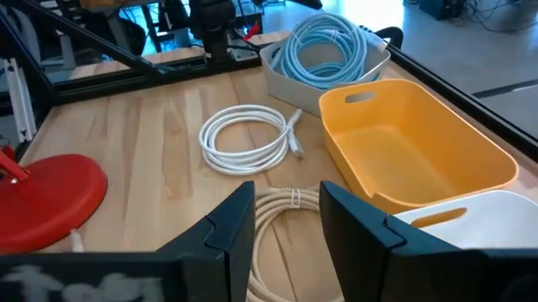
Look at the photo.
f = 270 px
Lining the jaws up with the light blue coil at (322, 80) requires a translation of seventy-eight millimetres to the right and two millimetres up.
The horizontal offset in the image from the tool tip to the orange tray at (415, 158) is one hundred ninety-one millimetres to the right.
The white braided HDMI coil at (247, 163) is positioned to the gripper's left.
